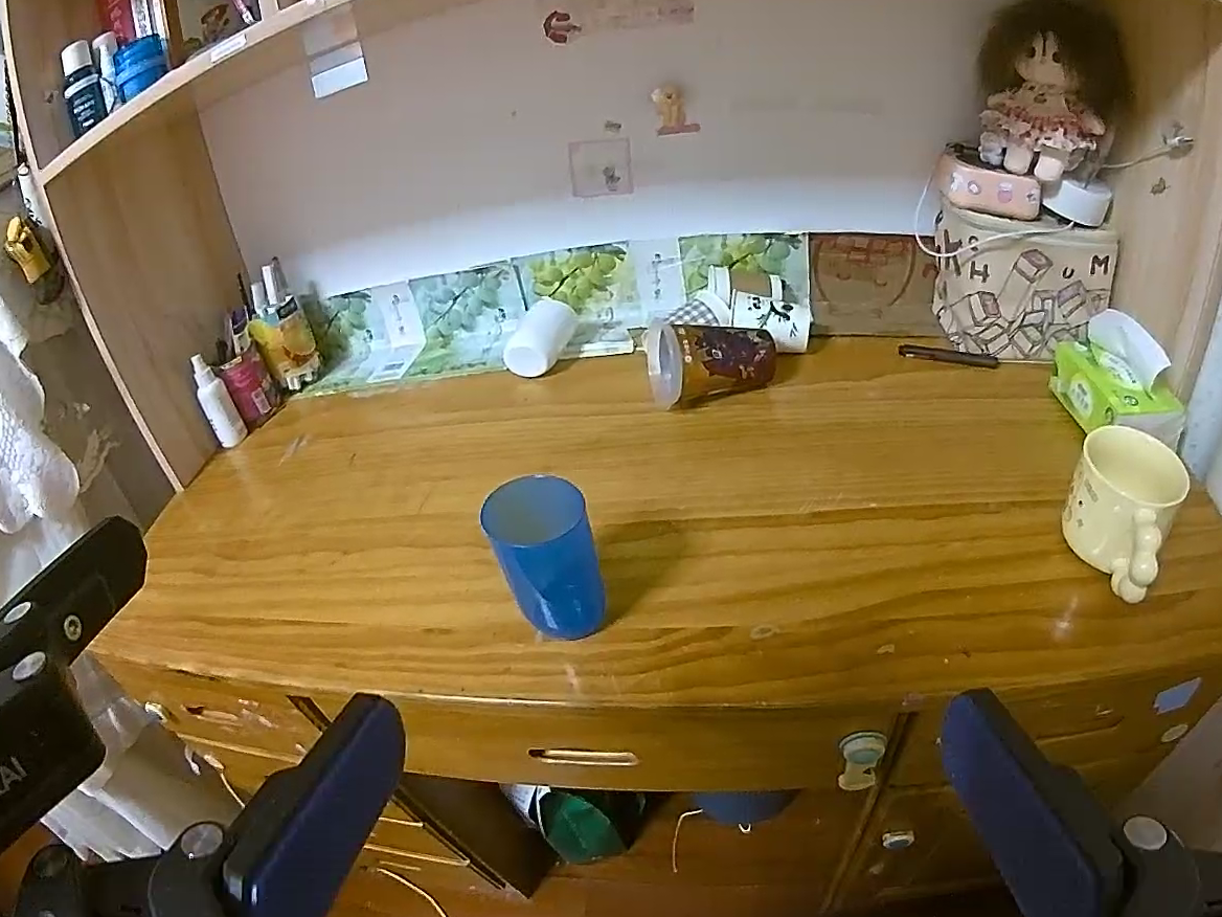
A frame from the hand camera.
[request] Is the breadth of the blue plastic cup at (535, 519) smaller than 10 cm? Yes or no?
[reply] Yes.
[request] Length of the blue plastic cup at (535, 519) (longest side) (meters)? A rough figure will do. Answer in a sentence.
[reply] The longest visible dimension of the blue plastic cup at (535, 519) is 0.11 m.
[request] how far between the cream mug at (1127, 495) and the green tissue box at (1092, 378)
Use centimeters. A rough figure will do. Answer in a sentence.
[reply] The straight-line distance between the cream mug at (1127, 495) and the green tissue box at (1092, 378) is 20 cm.
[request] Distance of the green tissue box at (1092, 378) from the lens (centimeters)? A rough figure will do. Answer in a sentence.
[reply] Along the camera's viewing axis, the green tissue box at (1092, 378) is 51 cm out.
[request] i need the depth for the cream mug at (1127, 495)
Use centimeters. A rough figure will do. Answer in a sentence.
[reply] The depth of the cream mug at (1127, 495) is 37 cm.
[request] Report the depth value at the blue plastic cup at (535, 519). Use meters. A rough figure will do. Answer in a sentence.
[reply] The blue plastic cup at (535, 519) sits 0.39 m from the camera.
